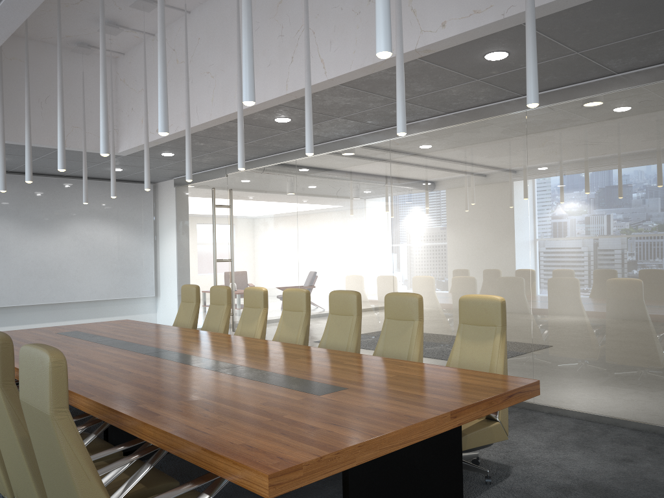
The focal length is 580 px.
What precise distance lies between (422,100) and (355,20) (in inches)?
58.7

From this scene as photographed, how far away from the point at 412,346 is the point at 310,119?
2229 millimetres

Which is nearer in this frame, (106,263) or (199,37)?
(199,37)

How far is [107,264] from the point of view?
472 inches

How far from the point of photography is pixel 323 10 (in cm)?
564

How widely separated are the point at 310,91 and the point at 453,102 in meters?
2.38

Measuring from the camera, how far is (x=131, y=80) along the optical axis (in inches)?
345

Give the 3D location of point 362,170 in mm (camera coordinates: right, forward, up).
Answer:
(433, 8264, 1132)

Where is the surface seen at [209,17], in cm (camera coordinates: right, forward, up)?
(-152, 715, 287)

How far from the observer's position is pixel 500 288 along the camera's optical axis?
668 cm

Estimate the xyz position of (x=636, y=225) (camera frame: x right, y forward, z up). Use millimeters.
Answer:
(2970, 5610, 231)

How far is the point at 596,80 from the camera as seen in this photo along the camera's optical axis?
19.2ft

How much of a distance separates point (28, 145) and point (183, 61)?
241 centimetres

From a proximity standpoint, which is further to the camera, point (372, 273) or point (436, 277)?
point (372, 273)

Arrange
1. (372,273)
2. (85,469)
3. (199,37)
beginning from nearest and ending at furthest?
1. (85,469)
2. (199,37)
3. (372,273)

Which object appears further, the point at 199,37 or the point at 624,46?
the point at 199,37

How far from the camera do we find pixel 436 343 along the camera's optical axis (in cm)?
734

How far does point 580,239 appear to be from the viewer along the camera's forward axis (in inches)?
236

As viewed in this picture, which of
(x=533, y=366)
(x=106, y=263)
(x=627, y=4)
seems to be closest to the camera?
(x=627, y=4)

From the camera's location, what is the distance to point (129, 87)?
347 inches

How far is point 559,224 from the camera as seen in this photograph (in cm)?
616

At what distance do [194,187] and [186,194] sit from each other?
0.36 metres

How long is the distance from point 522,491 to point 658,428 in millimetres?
2106
